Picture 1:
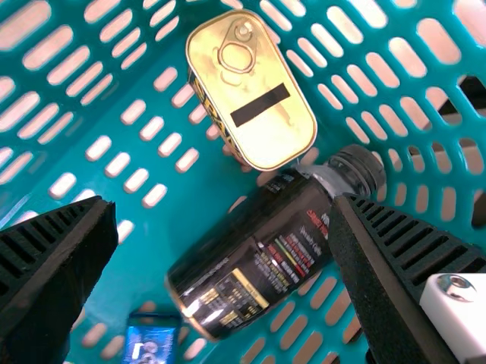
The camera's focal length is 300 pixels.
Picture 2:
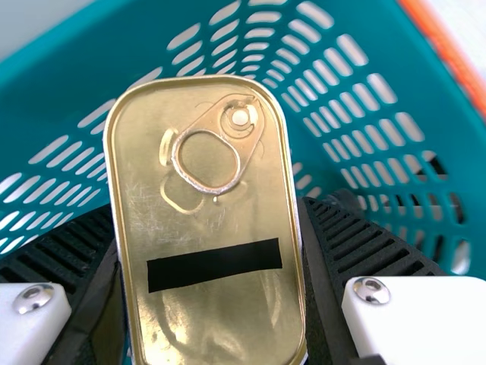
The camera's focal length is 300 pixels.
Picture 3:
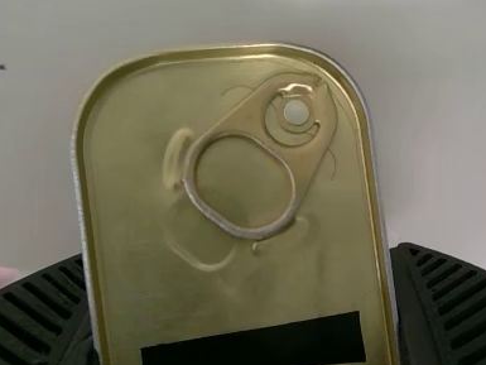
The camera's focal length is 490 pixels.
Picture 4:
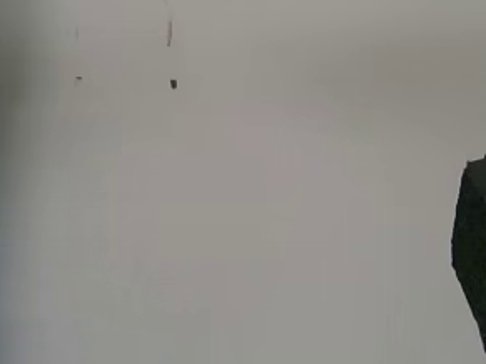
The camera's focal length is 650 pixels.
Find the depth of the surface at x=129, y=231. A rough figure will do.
approx. 15in
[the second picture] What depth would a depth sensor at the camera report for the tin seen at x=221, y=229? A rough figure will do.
approx. 4in
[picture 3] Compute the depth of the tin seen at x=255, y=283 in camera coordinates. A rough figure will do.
approx. 4in
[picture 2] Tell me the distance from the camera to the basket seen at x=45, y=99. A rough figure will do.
approx. 5in
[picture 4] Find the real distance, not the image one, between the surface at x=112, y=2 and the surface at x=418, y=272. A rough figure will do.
approx. 10in
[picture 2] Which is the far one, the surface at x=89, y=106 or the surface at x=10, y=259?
the surface at x=89, y=106
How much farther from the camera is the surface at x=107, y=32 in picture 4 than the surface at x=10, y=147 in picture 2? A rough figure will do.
11in
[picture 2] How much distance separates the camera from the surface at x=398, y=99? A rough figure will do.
approx. 8in
